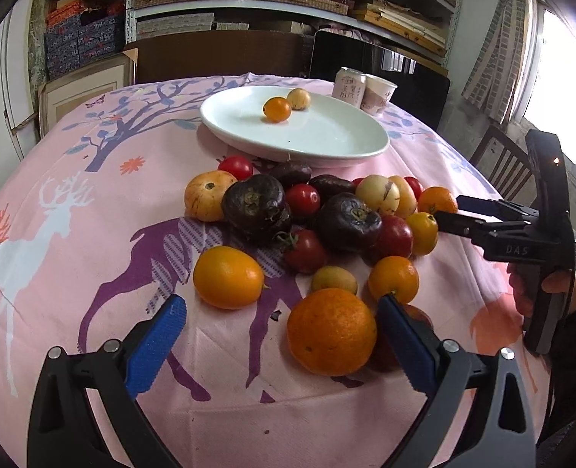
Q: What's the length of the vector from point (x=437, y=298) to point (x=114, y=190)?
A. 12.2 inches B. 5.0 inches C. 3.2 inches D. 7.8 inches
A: A
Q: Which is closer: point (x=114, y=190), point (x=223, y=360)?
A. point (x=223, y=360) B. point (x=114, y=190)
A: A
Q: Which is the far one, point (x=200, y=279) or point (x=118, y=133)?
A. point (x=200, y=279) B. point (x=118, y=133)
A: B
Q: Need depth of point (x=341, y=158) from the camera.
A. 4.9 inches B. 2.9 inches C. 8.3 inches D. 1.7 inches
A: C
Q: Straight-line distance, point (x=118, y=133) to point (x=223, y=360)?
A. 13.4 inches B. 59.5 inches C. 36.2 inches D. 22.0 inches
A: A
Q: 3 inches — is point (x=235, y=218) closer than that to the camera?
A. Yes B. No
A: B
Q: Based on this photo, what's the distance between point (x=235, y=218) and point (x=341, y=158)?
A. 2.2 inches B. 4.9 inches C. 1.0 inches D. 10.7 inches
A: B
